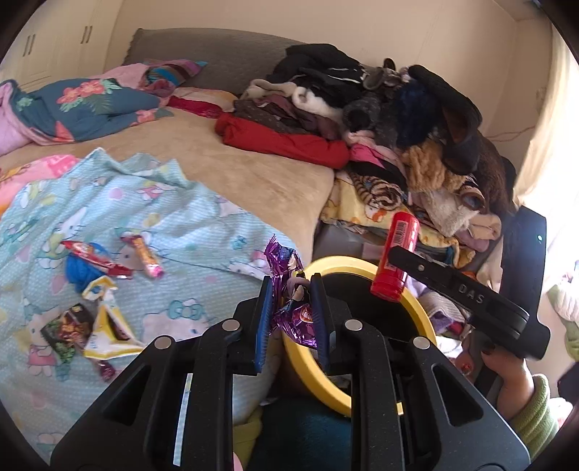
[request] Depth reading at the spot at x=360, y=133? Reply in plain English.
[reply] The spot at x=360, y=133 sits about 31.8 inches away.
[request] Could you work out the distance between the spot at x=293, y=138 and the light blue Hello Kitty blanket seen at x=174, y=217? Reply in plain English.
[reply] Around 23.8 inches, point to point.
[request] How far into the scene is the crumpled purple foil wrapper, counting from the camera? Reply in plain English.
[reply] 4.6 inches from the camera.
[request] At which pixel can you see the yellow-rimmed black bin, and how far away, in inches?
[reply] x=311, y=366, 7.8 inches
